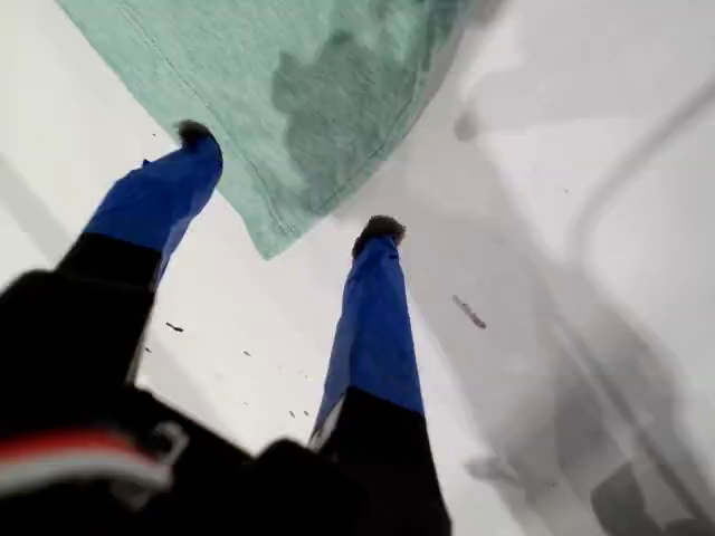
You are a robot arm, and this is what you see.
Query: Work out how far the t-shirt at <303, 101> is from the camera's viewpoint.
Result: ~19.0 centimeters
